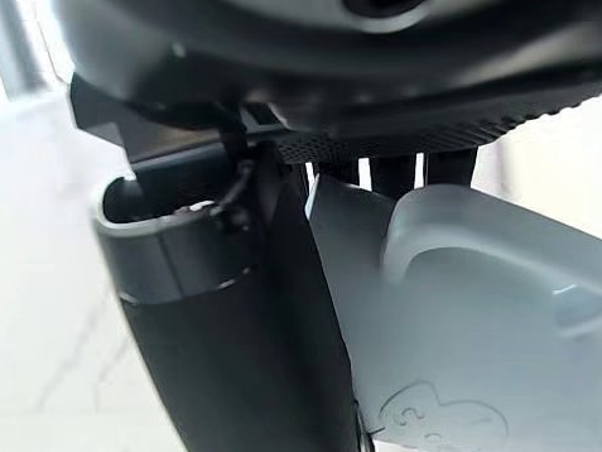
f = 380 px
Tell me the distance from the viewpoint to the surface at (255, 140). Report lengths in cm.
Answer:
6.7
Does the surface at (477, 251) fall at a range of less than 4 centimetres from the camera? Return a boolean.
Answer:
False
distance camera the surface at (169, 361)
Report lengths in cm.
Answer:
6.4
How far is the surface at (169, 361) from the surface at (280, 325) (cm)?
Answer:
1.9
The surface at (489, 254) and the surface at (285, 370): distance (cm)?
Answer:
5.6
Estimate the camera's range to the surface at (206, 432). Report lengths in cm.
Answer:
6.8
